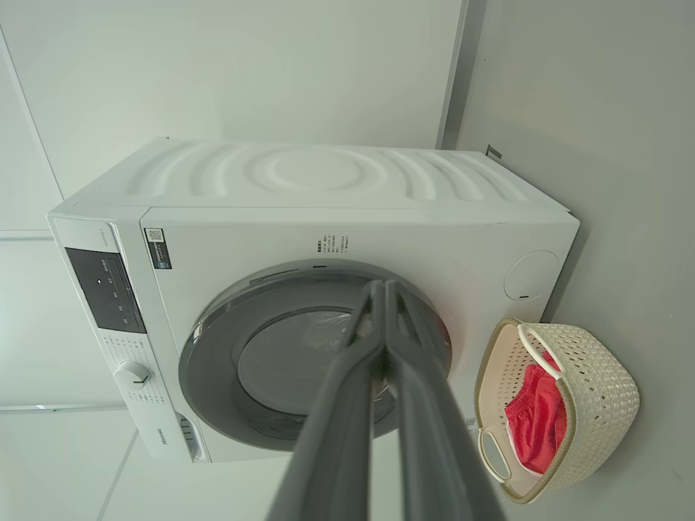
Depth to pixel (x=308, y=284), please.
507 mm
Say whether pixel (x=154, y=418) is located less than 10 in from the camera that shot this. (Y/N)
N
